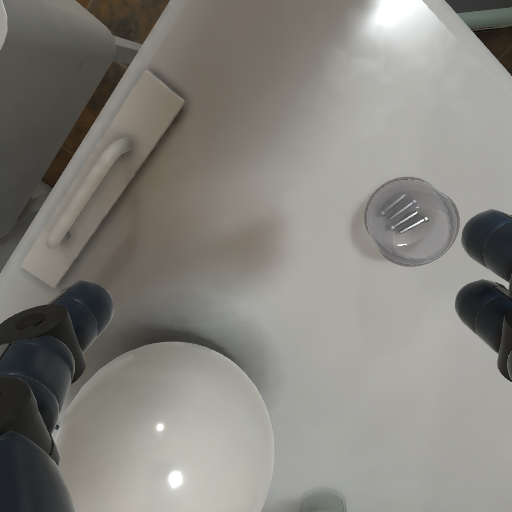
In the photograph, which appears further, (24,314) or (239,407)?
(239,407)

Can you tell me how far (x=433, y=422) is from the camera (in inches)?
16.78

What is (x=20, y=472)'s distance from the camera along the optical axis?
63 mm

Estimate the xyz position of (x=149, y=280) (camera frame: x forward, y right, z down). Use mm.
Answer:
(368, -98, 23)

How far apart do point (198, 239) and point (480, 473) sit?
0.416 meters

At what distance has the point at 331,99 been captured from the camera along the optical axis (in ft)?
0.982

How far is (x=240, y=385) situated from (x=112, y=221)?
6.90 inches

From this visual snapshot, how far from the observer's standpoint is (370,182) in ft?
1.063

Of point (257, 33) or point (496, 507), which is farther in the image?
point (496, 507)

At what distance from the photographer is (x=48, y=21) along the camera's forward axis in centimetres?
40.9

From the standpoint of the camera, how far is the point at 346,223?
1.111 feet

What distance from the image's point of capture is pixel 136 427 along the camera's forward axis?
25.8 centimetres

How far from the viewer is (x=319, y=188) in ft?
1.074

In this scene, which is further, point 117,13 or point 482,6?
point 117,13

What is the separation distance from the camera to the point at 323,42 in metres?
0.284

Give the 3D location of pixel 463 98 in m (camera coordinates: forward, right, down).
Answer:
(0.296, 0.153, -0.116)

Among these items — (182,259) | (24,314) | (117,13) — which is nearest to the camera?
(24,314)

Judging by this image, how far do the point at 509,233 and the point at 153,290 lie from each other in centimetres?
31.6

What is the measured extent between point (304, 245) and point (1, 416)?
0.291 meters

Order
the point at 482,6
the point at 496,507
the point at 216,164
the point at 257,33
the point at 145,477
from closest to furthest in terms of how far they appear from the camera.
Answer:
the point at 145,477 < the point at 257,33 < the point at 216,164 < the point at 496,507 < the point at 482,6

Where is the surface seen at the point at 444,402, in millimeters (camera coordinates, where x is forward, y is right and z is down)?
(414, 195, 152)

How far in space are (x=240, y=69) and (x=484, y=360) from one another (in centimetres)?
34.9
